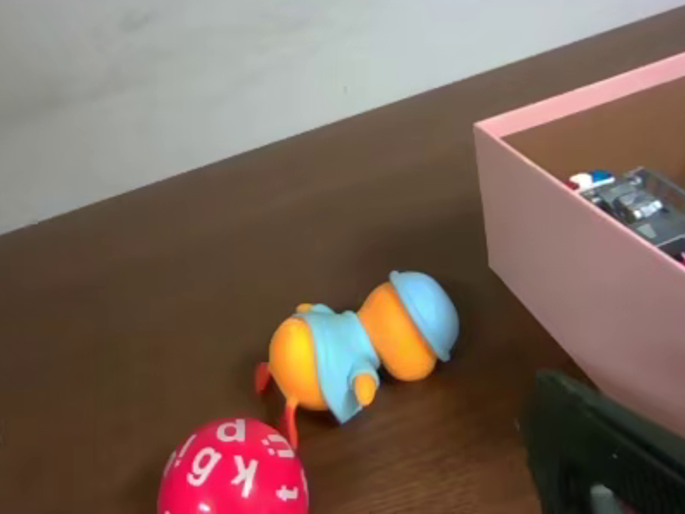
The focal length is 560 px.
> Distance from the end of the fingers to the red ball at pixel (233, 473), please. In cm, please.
About 13.6 cm
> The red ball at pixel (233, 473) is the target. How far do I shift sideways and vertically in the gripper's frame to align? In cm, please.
Left 1.0 cm, down 11.3 cm
